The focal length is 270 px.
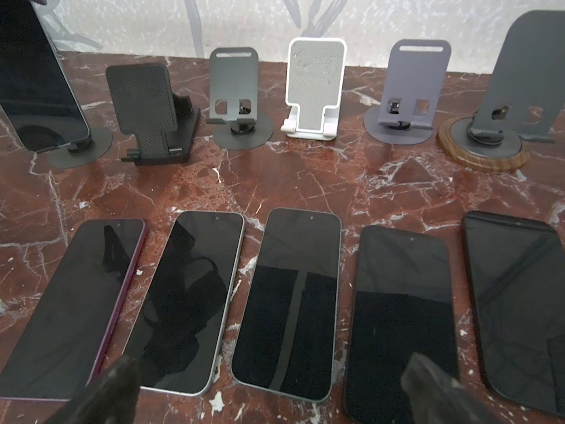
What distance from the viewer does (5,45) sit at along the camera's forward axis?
0.266 m

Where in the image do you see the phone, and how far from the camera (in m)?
[15, 71], 0.275 m

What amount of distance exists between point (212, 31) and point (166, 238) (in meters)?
0.439

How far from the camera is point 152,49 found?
0.579 metres

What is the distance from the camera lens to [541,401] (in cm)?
18.1

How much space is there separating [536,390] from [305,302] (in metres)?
0.155

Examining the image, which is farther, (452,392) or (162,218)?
(162,218)

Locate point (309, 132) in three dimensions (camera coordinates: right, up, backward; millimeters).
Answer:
(32, 94, -347)

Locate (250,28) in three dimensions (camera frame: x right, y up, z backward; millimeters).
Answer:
(-60, 320, -508)

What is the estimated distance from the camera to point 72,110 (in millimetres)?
304

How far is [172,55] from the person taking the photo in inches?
22.80

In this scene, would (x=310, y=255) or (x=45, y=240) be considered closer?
(x=310, y=255)

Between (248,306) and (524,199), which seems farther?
(524,199)

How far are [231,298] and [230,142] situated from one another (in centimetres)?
19.9

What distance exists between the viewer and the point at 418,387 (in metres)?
0.088

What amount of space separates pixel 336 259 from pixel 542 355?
148mm

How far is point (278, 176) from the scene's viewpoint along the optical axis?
31.7 centimetres

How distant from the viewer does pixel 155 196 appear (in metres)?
0.304
